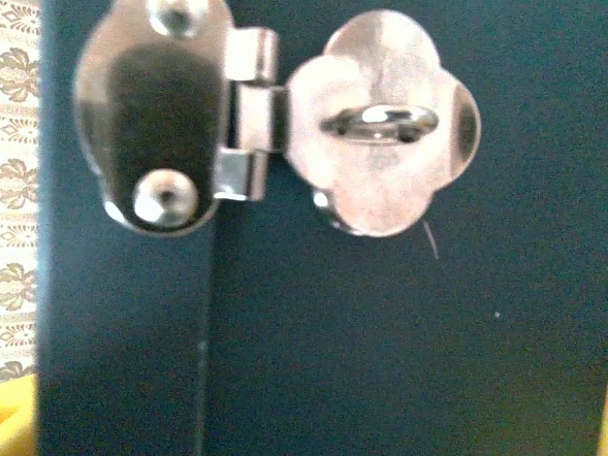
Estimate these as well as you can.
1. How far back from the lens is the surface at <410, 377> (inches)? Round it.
The depth is 3 in.
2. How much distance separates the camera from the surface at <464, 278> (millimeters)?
Maybe 84 mm.
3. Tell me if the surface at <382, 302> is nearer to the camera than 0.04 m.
No
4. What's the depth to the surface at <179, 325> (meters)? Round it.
Around 0.06 m.
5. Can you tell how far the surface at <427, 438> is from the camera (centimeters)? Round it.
Roughly 9 cm from the viewpoint.
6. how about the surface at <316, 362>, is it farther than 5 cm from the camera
Yes
